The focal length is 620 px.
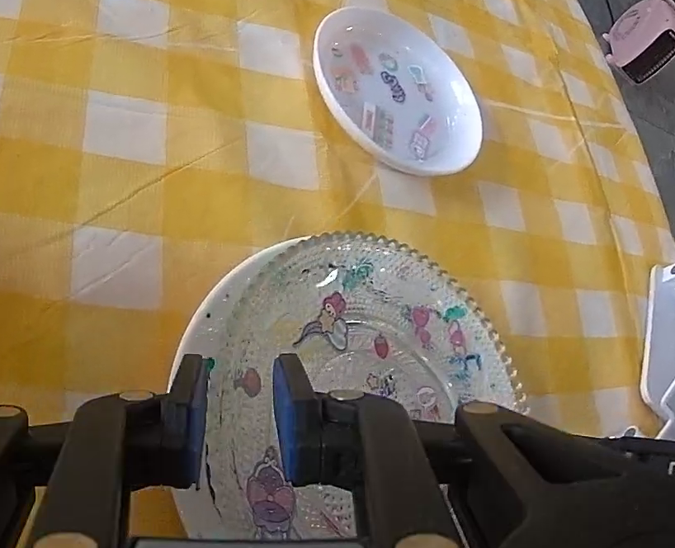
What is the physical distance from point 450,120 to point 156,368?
8.00 inches

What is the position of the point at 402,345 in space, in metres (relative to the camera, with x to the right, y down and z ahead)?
(0.025, 0.027, 0.235)

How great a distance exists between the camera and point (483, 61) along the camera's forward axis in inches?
14.49

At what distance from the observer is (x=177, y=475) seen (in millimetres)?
101

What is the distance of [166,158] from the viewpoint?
8.71 inches

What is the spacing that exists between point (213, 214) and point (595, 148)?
0.988 ft

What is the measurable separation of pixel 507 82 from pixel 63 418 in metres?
0.33

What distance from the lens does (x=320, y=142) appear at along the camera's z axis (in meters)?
0.26

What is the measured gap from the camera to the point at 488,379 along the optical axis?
0.25 metres

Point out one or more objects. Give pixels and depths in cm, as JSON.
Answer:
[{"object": "white plate", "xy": [192, 333], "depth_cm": 18.1}, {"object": "yellow-checked desk", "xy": [97, 20], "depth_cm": 22.6}, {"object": "small white sticker-printed dish", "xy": [398, 102], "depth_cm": 29.9}, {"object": "grey floor", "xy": [658, 135], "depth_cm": 153.8}]

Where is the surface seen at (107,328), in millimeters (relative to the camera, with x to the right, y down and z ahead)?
(-73, 18, 188)

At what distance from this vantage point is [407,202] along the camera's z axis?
0.922ft

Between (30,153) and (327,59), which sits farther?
(327,59)

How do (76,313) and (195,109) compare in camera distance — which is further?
(195,109)

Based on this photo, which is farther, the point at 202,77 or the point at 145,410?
the point at 202,77

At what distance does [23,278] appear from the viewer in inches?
7.00

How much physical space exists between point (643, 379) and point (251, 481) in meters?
0.26

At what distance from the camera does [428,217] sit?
0.935 ft
